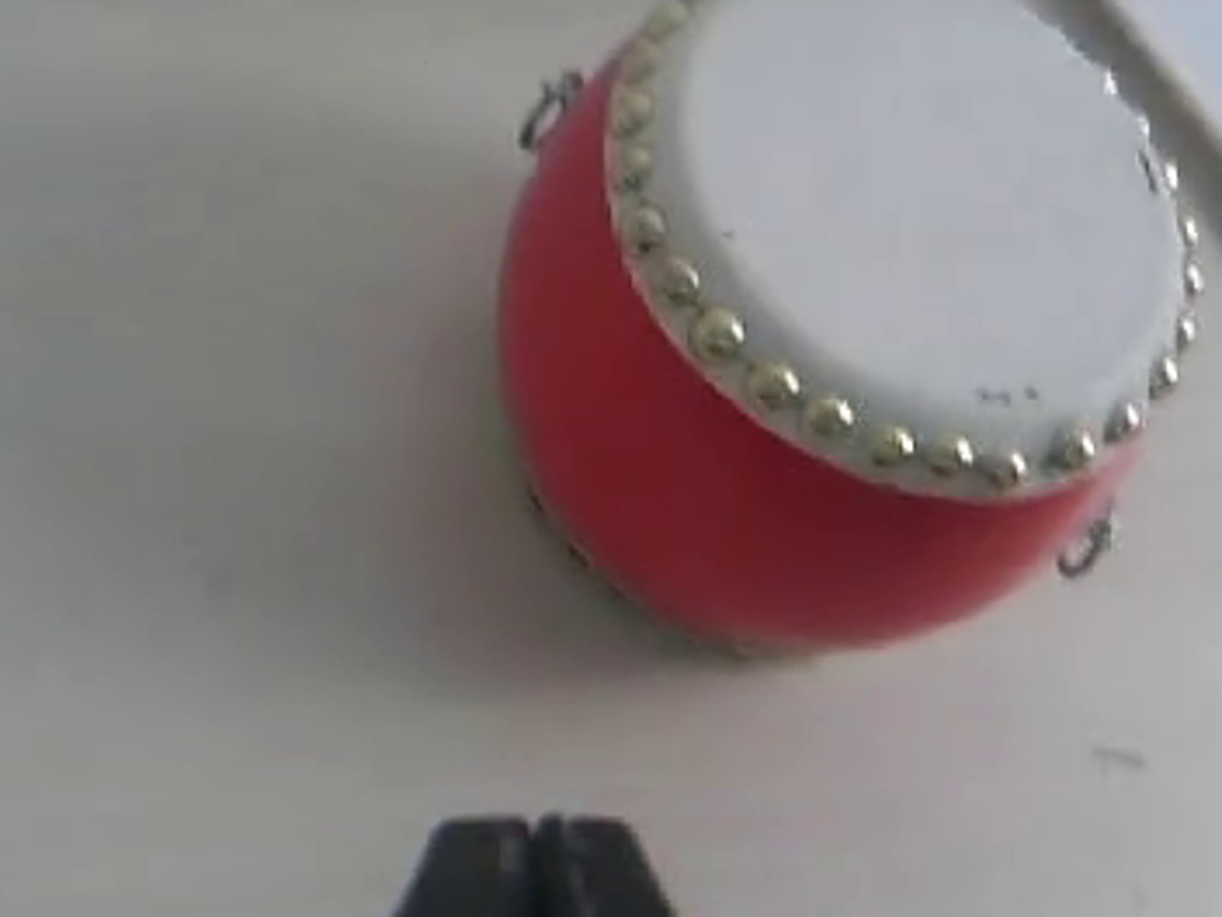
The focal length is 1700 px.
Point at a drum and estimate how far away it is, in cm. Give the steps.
Pixel: (852, 279)
Opposite edges: (501, 296), (1192, 296)
Size in the image = 1192 - 501 = 691 px
Physical size ~ 13.4 cm
Distance from the camera = focal length * physical size / size in the image = 1700 * 13.4 / 691 = 33.0 cm
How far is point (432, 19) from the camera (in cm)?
44.7
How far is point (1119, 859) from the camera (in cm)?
39.1
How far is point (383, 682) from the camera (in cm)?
36.5
